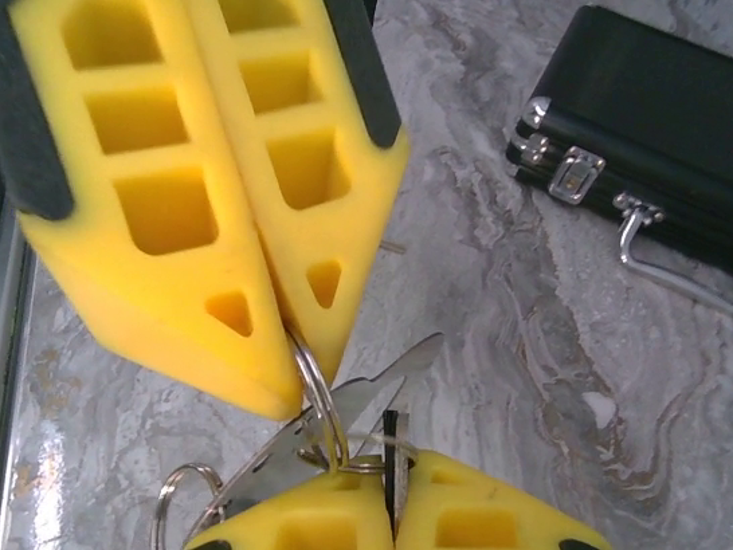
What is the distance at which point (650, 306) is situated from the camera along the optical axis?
0.34m

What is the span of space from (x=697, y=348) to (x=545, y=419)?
0.417 ft

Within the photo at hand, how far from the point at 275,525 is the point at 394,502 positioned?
0.02 meters

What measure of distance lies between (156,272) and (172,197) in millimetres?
11

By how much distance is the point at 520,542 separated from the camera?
0.203 feet

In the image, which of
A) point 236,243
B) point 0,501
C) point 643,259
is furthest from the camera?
point 643,259

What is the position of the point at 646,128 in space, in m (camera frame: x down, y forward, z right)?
(-0.102, 0.353, 0.193)

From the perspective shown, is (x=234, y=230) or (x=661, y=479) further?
(x=661, y=479)

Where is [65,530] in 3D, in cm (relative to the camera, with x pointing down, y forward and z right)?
(10.6, 21.8, -12.4)

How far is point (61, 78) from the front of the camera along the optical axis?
0.207 ft

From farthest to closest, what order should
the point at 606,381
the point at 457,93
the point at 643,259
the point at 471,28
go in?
the point at 471,28 > the point at 457,93 > the point at 643,259 > the point at 606,381

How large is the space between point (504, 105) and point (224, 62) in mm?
433

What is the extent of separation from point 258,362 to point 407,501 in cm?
2.9

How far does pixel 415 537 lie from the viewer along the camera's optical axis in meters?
0.06

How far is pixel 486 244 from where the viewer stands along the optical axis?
352mm

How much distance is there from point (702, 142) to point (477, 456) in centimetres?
27.1

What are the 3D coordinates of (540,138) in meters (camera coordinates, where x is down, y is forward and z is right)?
(-0.094, 0.357, 0.120)

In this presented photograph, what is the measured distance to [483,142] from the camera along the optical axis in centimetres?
42.2

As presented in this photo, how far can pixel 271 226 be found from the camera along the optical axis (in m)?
0.07

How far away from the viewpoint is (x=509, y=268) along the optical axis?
1.122ft

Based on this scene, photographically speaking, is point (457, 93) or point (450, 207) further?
point (457, 93)

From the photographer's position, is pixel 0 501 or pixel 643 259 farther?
pixel 643 259

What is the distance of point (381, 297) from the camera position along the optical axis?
12.35 inches
